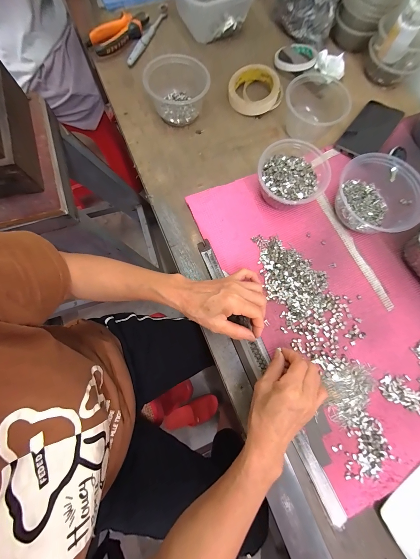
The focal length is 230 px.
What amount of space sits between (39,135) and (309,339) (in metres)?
0.644

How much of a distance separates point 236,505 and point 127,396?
0.806ft

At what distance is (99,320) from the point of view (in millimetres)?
513

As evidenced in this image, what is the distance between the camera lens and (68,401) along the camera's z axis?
0.252 m

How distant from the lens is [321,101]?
479 millimetres

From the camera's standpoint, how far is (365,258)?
0.394 metres

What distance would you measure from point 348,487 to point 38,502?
0.370 m

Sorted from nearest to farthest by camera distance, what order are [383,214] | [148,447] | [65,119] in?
[383,214] → [148,447] → [65,119]

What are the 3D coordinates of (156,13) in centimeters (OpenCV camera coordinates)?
(-11.7, -58.2, 49.9)

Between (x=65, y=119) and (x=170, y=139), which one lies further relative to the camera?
(x=65, y=119)

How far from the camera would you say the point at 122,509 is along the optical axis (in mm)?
426

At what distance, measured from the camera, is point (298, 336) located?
14.00 inches

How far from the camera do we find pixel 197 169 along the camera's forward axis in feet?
1.420

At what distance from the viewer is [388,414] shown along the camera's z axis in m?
0.334

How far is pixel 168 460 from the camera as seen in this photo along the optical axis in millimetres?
478

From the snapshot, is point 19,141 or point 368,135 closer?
point 19,141

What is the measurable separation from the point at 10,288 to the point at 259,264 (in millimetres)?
325

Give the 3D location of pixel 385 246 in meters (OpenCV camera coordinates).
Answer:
(0.302, -0.057, 0.394)

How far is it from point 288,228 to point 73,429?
1.361ft

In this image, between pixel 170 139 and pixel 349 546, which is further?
pixel 170 139

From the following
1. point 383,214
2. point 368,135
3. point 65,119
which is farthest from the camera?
point 65,119

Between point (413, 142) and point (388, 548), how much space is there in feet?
2.193

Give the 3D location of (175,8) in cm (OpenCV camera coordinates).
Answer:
(-7.6, -58.9, 49.7)
